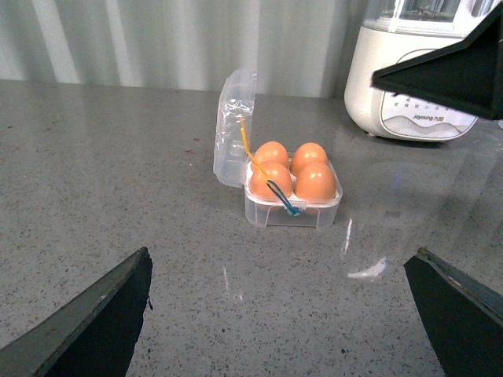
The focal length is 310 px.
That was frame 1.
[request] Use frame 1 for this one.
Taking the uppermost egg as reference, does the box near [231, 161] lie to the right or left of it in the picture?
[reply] left
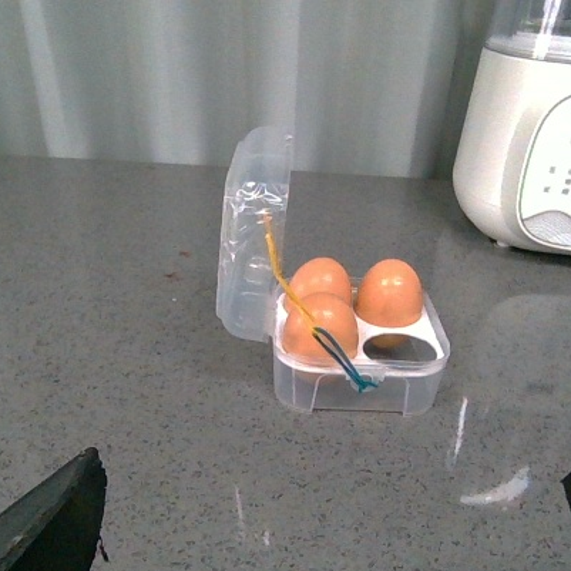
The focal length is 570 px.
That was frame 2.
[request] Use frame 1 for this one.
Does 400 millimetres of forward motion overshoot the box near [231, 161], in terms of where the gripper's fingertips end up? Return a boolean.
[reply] true
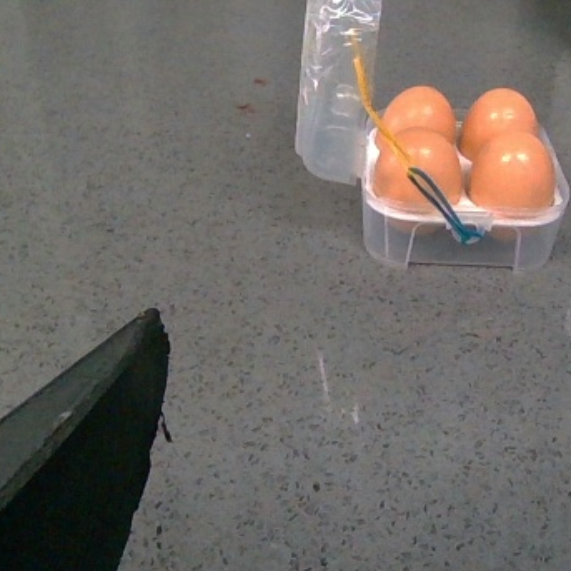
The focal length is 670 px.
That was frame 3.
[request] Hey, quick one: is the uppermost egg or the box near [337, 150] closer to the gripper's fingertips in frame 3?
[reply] the box
